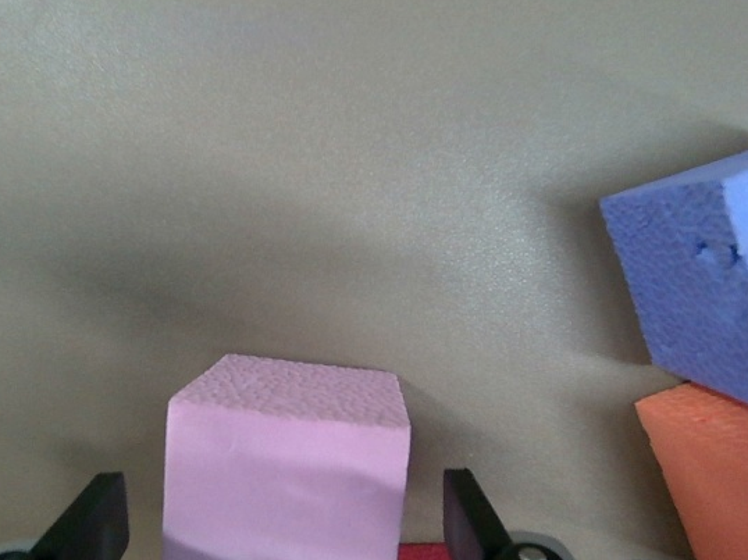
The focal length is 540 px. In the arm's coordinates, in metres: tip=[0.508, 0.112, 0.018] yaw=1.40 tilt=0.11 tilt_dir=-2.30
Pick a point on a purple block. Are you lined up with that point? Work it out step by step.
Purple block: pixel (684, 229)
Spot straight below the gripper: (286, 480)
Gap right in the picture ≈ 0.107 m
Gap up in the picture ≈ 0.073 m
Picture right, in the arm's axes = (cos(yaw), sin(yaw)) = (cos(1.40), sin(1.40)) = (0.170, 0.985)
Picture up, in the arm's axes = (-sin(yaw), cos(yaw)) = (-0.985, 0.170)
Move = gap right × picture right + gap up × picture up = 0.107 × (0.170, 0.985) + 0.073 × (-0.985, 0.170) = (-0.054, 0.118) m
New position = tip + move = (0.508, 0.112) + (-0.054, 0.118) = (0.454, 0.230) m
Length of the move = √((-0.054)² + 0.118²) = 0.130 m
Lined up (within 0.02 m)? 0.130 ≥ 0.02, so no
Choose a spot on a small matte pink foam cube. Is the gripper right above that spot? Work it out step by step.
Small matte pink foam cube: pixel (288, 452)
Spot straight below the gripper: (286, 480)
Gap right in the picture ≈ 0.008 m
Gap up in the picture ≈ 0.024 m
Picture right, in the arm's axes = (cos(yaw), sin(yaw)) = (cos(1.40), sin(1.40)) = (0.170, 0.985)
Picture up, in the arm's axes = (-sin(yaw), cos(yaw)) = (-0.985, 0.170)
Move = gap right × picture right + gap up × picture up = 0.008 × (0.170, 0.985) + 0.024 × (-0.985, 0.170) = (-0.022, 0.012) m
New position = tip + move = (0.508, 0.112) + (-0.022, 0.012) = (0.486, 0.124) m
Length of the move = √((-0.022)² + 0.012²) = 0.025 m
Lined up (within 0.02 m)? 0.025 ≥ 0.02, so no
